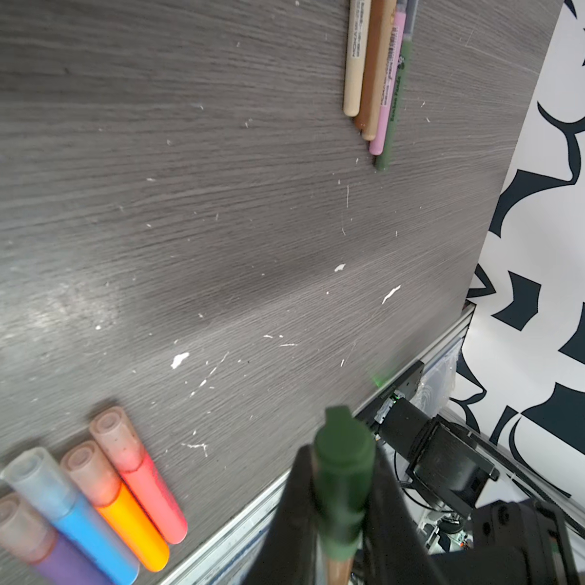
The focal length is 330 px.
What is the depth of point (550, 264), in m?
0.562
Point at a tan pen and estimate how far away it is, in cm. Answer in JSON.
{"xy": [369, 120], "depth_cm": 21.8}
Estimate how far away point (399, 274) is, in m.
0.364
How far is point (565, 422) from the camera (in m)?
0.611
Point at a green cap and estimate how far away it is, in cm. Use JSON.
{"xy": [337, 486], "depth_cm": 6.9}
